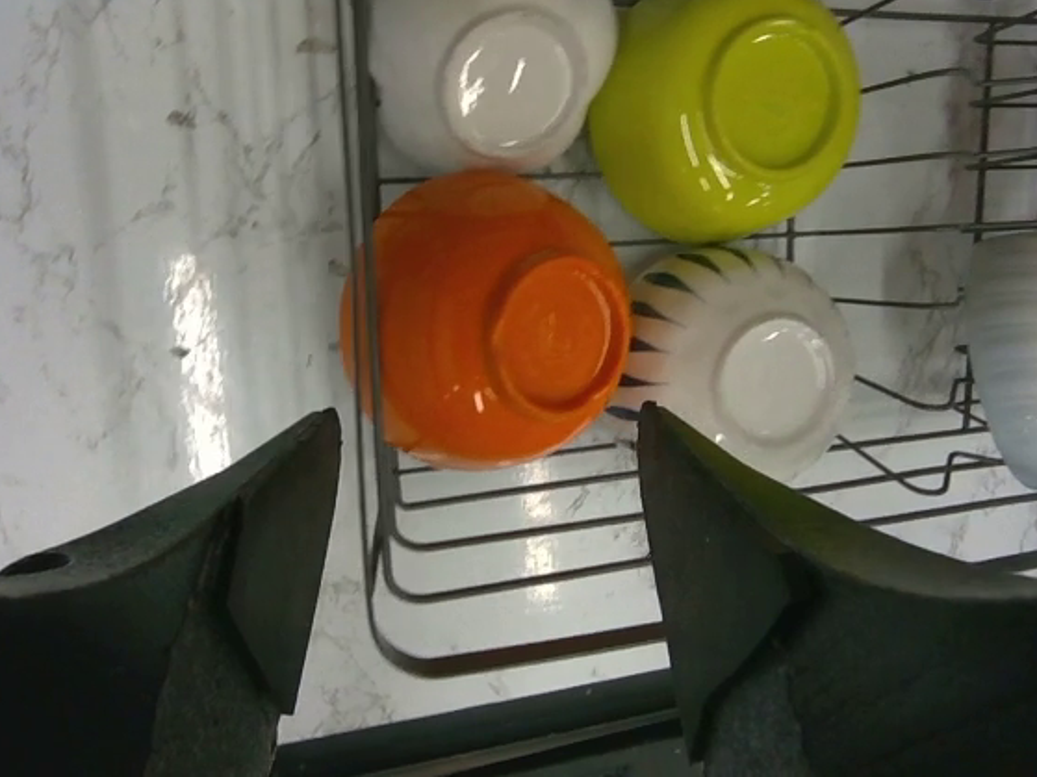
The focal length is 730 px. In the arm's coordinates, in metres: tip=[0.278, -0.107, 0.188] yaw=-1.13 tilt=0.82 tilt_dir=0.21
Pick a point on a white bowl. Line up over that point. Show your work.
White bowl: at (494, 34)
Spot straight below the gripper: (423, 370)
Error right in the picture ≈ 0.026 m
Error up in the picture ≈ 0.111 m
Picture right, in the arm's axes = (cos(yaw), sin(yaw)) = (cos(-1.13), sin(-1.13)) = (0.427, -0.904)
Picture up, in the arm's axes = (-sin(yaw), cos(yaw)) = (0.904, 0.427)
Move = error right * picture right + error up * picture up = 0.026 * (0.427, -0.904) + 0.111 * (0.904, 0.427) = (0.111, 0.024) m
New position = tip + move = (0.278, -0.107) + (0.111, 0.024) = (0.389, -0.083) m
Length of the move = sqrt(0.111^2 + 0.024^2) = 0.114 m
Already lined up (within 0.02 m)? 0.114 >= 0.02, so no
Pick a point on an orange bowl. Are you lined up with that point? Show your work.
Orange bowl: at (503, 299)
Spot straight below the gripper: (423, 370)
Error right in the picture ≈ 0.024 m
Error up in the picture ≈ 0.023 m
Picture right, in the arm's axes = (cos(yaw), sin(yaw)) = (cos(-1.13), sin(-1.13)) = (0.427, -0.904)
Picture up, in the arm's axes = (-sin(yaw), cos(yaw)) = (0.904, 0.427)
Move = error right * picture right + error up * picture up = 0.024 * (0.427, -0.904) + 0.023 * (0.904, 0.427) = (0.031, -0.012) m
New position = tip + move = (0.278, -0.107) + (0.031, -0.012) = (0.309, -0.119) m
Length of the move = sqrt(0.031^2 + (-0.012)^2) = 0.033 m
Lined up (within 0.02 m)? 0.033 >= 0.02, so no
